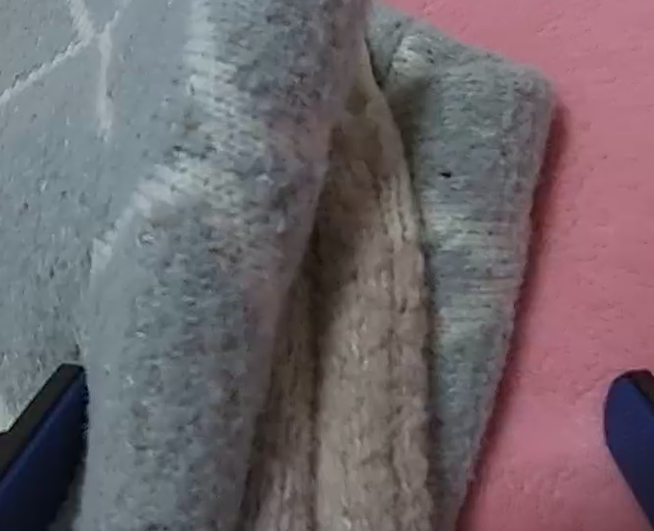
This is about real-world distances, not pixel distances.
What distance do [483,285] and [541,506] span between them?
4.0cm

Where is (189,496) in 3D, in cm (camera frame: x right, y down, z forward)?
(-1.9, 3.3, 7.7)

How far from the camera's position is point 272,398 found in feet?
0.29

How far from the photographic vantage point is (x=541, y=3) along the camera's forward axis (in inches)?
4.59

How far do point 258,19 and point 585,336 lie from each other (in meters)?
0.07

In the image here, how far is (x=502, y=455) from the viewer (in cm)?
9.7

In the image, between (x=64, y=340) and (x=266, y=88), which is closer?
(x=266, y=88)

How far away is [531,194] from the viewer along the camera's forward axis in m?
0.10

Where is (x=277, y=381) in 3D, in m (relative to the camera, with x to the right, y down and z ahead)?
(-0.008, 0.018, 0.090)

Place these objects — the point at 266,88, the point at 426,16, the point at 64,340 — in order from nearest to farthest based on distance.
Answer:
the point at 266,88 < the point at 64,340 < the point at 426,16

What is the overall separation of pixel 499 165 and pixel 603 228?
2.3cm

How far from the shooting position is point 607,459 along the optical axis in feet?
0.29

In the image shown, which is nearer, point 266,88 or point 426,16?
point 266,88

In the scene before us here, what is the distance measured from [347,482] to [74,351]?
57mm

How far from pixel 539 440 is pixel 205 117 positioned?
2.98 inches

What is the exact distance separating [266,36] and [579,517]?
3.63 inches

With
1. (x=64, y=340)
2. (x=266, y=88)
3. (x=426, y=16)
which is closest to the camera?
(x=266, y=88)

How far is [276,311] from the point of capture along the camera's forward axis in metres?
0.09

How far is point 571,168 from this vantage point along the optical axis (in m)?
0.10

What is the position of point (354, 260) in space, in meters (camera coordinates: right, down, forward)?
(0.004, -0.001, 0.095)

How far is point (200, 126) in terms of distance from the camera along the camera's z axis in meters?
0.08

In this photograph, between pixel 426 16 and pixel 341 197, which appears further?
pixel 426 16

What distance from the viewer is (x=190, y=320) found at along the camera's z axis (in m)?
0.08
